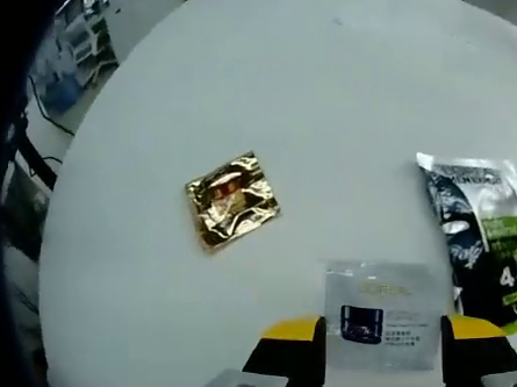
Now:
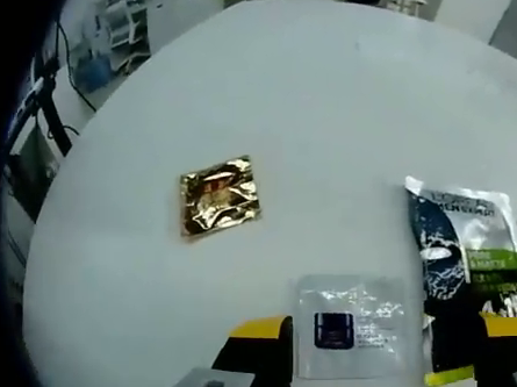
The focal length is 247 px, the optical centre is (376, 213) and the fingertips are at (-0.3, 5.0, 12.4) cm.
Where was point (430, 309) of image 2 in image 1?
[458, 281]
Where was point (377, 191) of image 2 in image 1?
[389, 171]
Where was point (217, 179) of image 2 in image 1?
[225, 183]
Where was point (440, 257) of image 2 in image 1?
[460, 230]
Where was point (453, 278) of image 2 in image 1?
[474, 248]
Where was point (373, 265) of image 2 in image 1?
[398, 245]
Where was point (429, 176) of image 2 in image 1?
[436, 149]
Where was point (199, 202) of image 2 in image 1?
[212, 210]
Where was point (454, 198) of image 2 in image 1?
[464, 169]
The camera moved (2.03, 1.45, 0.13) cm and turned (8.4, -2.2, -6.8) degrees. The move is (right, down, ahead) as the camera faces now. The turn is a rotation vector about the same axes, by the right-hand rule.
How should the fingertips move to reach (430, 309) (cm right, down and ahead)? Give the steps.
In image 1: (458, 281)
Lens distortion: small
Without the rotation = (458, 281) rotated by (-8.4, 2.2, 6.8) degrees = (462, 334)
Parallax in x = 462 - 430 = 32 px
Pixels from centre = 462 - 376 = 86 px
Depth = (focal length * move right - pixels from centre * move ahead) / parallax = (247 * 2.03 - 86 * 0.13) / 32 = (501.41 - 11.18) / 32 = 490.23 / 32 = 15.3 cm
Right of the camera ≈ 3.6 cm
Down from the camera ≈ 6.4 cm
From the fingertips = (right, down, depth) - fingertips = (3.6, 6.4, 15.3) - (-0.3, 5.0, 12.4) = (3.9, 1.4, 2.9) cm
Between the fingers? no
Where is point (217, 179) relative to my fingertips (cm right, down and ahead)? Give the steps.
In image 1: (225, 183)
Lens distortion: too large to triangulate
Depth ≈ 16.2 cm
Right of the camera ≈ -12.4 cm
Down from the camera ≈ -2.6 cm
From the fingertips = (right, down, depth) - fingertips = (-12.4, -2.6, 16.2) - (-0.3, 5.0, 12.4) = (-12.1, -7.6, 3.8) cm
Between the fingers? no
